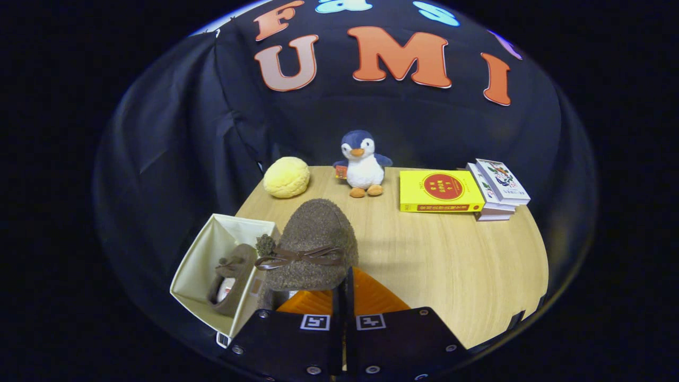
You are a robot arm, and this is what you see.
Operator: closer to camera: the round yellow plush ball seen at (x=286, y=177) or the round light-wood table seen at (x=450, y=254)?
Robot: the round light-wood table
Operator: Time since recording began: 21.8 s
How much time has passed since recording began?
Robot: 21.8 seconds have passed since recording began.
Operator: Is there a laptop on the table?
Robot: No, there is no laptop on the table.
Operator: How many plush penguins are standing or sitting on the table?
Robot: There is one plush penguin on the table.
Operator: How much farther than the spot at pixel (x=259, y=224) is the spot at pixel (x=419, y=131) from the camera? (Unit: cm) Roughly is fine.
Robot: 29 cm
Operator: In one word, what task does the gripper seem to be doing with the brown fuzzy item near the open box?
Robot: Packing
